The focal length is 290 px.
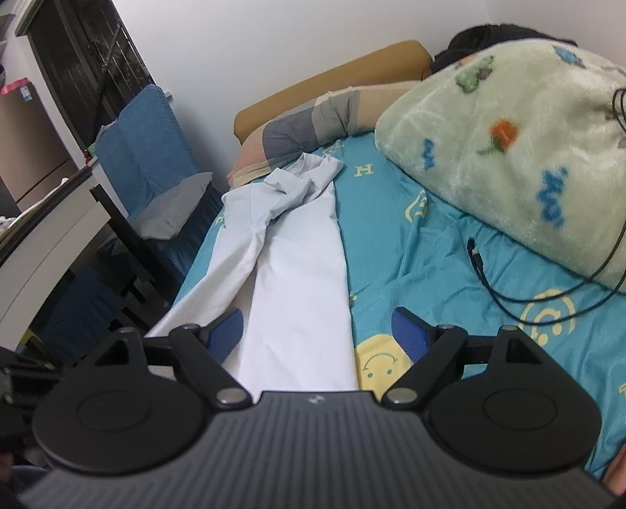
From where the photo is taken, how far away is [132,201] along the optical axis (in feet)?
4.679

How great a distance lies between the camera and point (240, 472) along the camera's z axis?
0.036 meters

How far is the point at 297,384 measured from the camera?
0.282m

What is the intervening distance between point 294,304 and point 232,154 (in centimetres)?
116.2

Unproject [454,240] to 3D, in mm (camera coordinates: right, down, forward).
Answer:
(183, -3, 362)

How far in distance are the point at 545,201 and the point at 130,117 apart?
152.0 centimetres

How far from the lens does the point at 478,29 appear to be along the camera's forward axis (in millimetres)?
686

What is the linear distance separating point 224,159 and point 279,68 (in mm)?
527

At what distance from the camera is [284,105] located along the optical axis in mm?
1046

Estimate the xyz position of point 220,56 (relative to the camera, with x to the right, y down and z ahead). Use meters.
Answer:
(-0.432, -0.826, 1.047)

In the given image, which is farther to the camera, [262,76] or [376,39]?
[262,76]

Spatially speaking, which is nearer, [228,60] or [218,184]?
[228,60]

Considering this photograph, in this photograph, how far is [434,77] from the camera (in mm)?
450

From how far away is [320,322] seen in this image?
13.22 inches

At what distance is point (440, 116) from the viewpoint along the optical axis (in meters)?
0.391

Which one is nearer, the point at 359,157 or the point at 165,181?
the point at 359,157

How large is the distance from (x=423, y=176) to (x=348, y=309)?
10.65 inches
